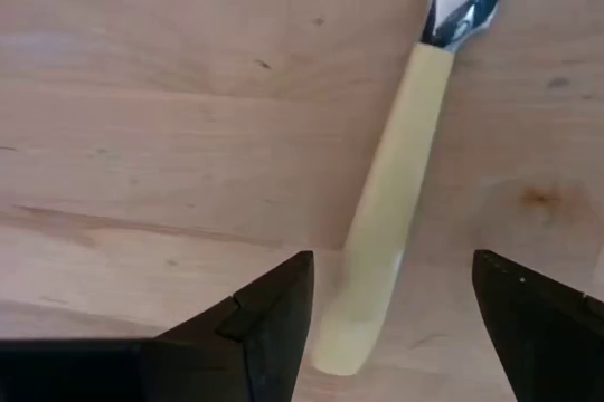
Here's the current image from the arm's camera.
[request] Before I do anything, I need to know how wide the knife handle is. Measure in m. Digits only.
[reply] 0.017
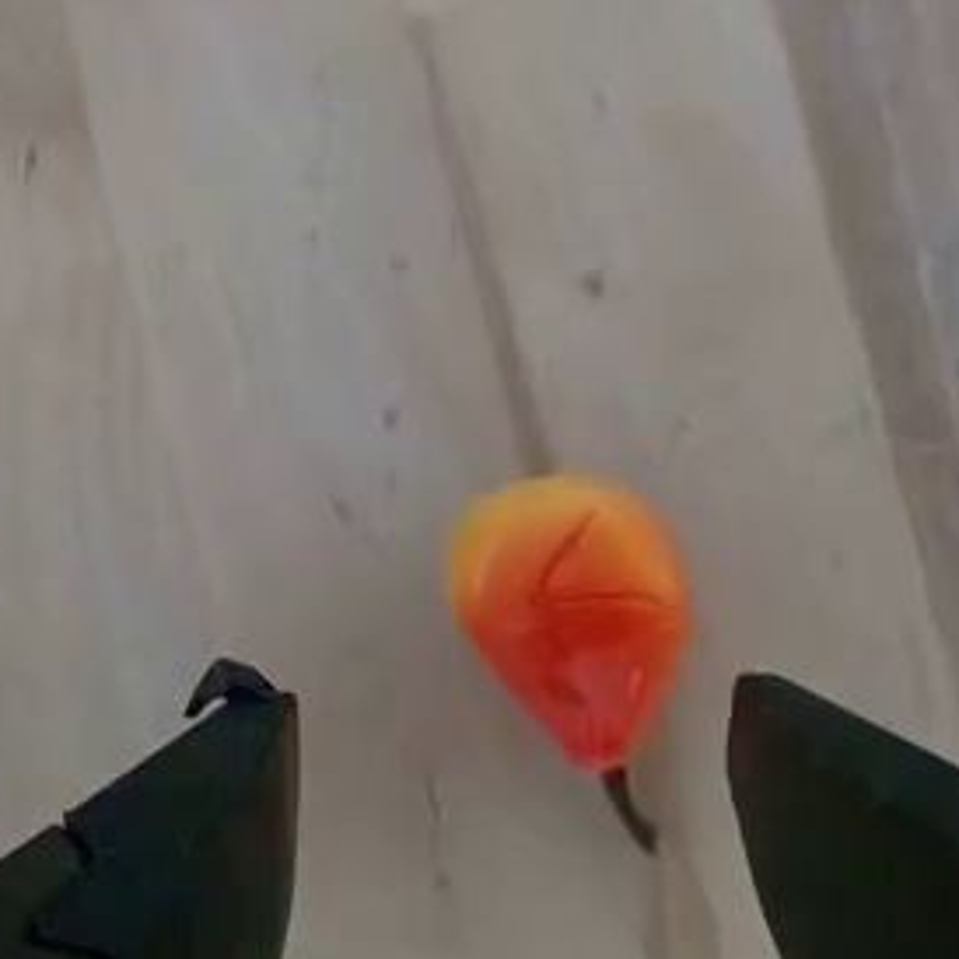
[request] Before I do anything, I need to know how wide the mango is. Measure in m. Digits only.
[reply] 0.031
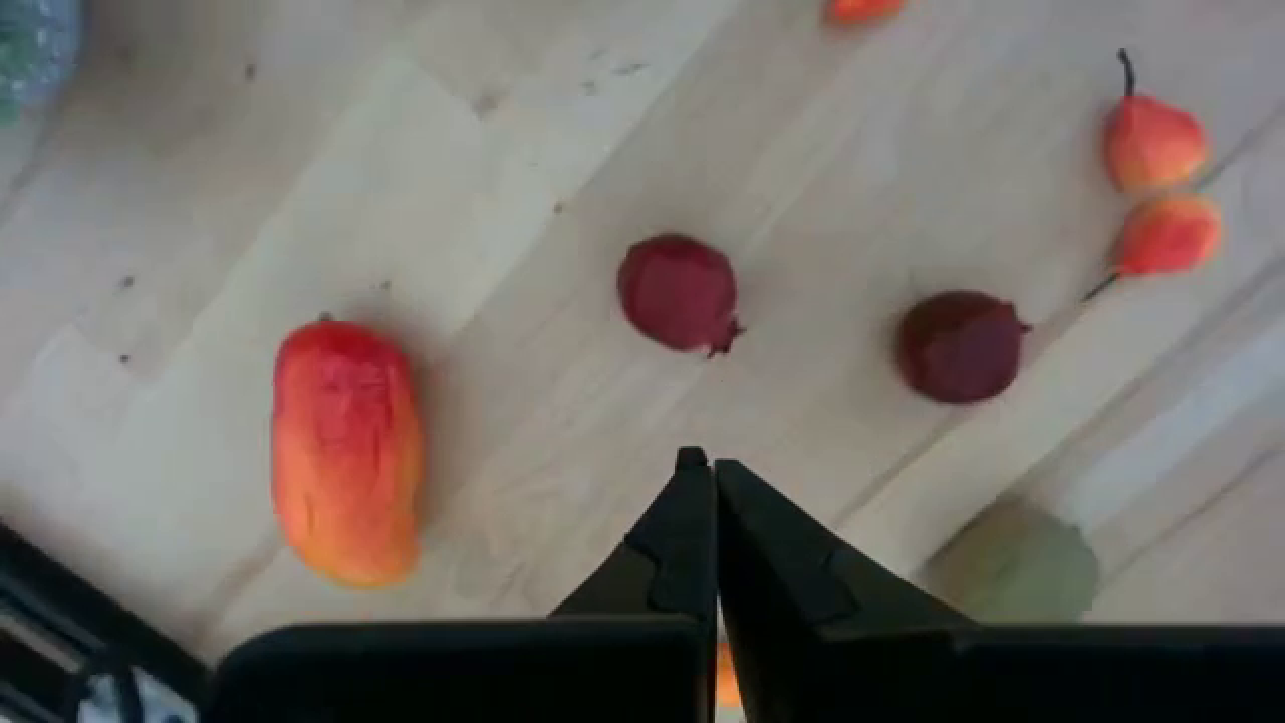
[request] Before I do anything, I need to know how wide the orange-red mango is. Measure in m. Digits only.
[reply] 0.060
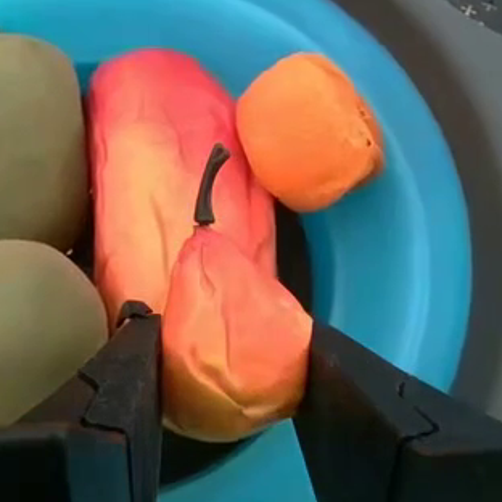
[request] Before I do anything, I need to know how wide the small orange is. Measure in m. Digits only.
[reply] 0.034
